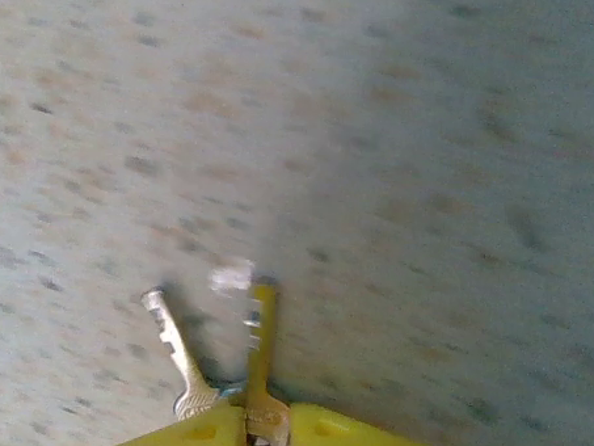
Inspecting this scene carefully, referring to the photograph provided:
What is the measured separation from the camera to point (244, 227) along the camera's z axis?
0.080m

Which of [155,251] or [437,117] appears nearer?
[437,117]

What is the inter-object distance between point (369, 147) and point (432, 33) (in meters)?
0.016

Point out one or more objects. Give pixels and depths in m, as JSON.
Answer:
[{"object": "key", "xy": [257, 327], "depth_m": 0.086}, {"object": "table", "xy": [464, 116], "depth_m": 0.064}]

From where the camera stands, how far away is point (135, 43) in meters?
0.074

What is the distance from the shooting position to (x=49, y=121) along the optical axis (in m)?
0.084

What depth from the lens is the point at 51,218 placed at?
0.092 m

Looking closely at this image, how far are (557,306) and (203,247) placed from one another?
52mm

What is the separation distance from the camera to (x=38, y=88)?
0.270 feet

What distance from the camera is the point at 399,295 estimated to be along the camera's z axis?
0.248ft

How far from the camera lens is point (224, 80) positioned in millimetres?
72

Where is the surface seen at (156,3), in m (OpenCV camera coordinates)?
(-0.020, -0.031, 0.071)

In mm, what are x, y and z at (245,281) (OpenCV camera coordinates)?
(-8, 10, 83)

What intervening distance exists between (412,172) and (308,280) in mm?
23

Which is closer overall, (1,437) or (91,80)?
(91,80)

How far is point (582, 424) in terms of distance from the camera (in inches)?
2.91

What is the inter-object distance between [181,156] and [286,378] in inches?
1.64

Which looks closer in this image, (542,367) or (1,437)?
(542,367)
